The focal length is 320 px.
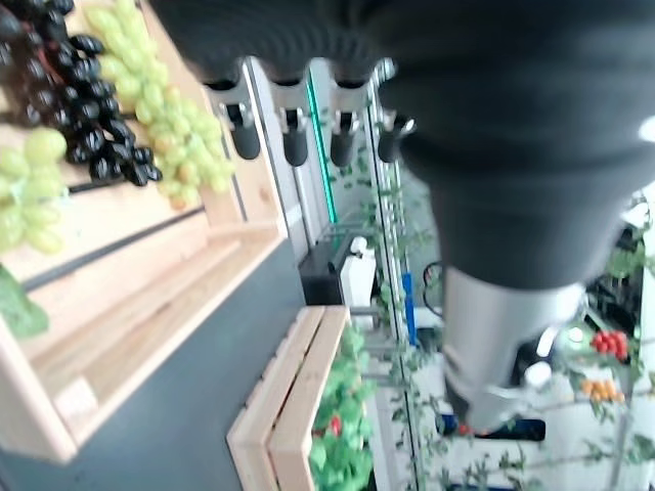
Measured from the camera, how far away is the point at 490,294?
0.212 feet

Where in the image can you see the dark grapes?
(93, 123)

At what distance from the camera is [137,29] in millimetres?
257

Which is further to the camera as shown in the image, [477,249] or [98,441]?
[98,441]

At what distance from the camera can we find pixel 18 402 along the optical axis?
13.3 cm

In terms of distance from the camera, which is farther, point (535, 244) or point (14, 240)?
point (14, 240)

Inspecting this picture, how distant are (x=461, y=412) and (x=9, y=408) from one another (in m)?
0.185

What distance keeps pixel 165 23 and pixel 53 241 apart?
19.4 centimetres

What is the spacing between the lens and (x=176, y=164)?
0.304 meters

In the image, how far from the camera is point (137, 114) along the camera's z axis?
0.268m

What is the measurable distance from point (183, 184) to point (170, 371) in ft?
0.613

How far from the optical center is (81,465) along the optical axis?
23.0 centimetres

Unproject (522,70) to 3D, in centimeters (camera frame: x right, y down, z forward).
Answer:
(2.4, -2.5, 4.1)

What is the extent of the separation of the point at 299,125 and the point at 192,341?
28.3cm

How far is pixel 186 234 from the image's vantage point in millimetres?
344

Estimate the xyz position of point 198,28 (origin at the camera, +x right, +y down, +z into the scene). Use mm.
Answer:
(-30, -51, 70)

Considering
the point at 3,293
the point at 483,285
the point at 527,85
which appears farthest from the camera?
the point at 3,293

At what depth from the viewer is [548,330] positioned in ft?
0.221
